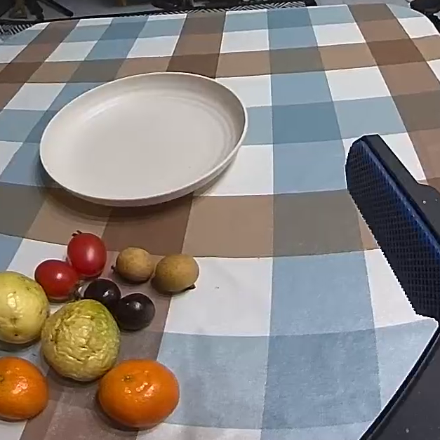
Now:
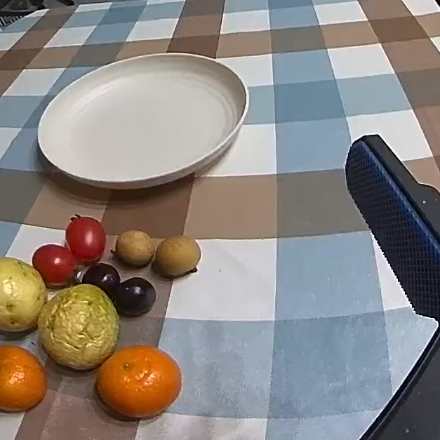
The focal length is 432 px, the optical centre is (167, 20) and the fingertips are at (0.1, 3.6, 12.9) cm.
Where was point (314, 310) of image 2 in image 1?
[306, 326]
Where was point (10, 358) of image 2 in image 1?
[13, 369]
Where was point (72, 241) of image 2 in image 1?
[74, 256]
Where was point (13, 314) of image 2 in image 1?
[16, 327]
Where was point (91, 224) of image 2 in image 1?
[92, 240]
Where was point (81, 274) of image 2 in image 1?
[82, 289]
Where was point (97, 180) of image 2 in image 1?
[98, 197]
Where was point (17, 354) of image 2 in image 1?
[20, 365]
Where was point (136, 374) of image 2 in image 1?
[137, 386]
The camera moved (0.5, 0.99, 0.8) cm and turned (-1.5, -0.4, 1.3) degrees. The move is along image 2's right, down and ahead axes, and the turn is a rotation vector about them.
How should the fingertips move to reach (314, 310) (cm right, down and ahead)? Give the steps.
Same point in image 1: (306, 326)
Lens distortion: too large to triangulate
Estimated depth ≈ 20.6 cm
Right of the camera ≈ 8.9 cm
Down from the camera ≈ 17.5 cm
Offset = (right, down, depth) - fingertips = (8.9, 17.5, 20.6) - (0.1, 3.6, 12.9) = (8.8, 13.9, 7.7) cm
Between the fingers? no
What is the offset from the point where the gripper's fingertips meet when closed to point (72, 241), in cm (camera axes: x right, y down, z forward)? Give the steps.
Same point in image 1: (74, 256)
Lens distortion: too large to triangulate
Estimated depth ≈ 26.8 cm
Right of the camera ≈ -6.6 cm
Down from the camera ≈ 15.4 cm
Offset = (right, down, depth) - fingertips = (-6.6, 15.4, 26.8) - (0.1, 3.6, 12.9) = (-6.7, 11.8, 13.9) cm
Between the fingers? no
